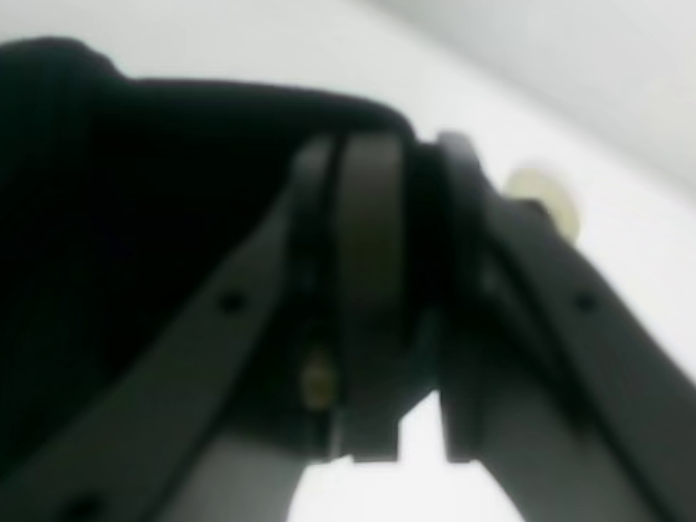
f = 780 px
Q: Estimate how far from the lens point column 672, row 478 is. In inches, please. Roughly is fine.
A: 2 in
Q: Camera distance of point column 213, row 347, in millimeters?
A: 80 mm
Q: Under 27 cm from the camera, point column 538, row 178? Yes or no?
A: no
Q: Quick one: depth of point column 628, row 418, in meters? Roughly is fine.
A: 0.07 m
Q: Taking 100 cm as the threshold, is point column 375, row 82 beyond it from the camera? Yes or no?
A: no
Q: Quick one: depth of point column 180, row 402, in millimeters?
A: 72 mm
